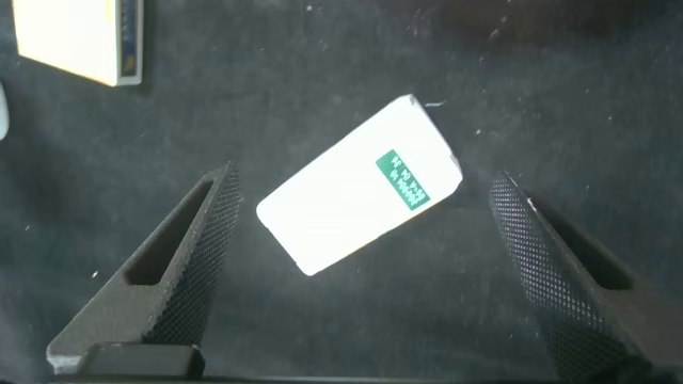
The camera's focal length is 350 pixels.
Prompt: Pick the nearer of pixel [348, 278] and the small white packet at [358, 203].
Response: The small white packet at [358, 203]

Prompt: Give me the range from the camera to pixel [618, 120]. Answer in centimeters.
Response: 14 cm

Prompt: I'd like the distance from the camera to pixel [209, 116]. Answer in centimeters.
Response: 19 cm

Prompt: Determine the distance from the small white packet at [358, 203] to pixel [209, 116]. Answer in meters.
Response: 0.10 m

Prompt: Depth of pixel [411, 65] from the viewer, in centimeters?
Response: 15 cm

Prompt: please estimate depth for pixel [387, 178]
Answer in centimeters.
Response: 13 cm

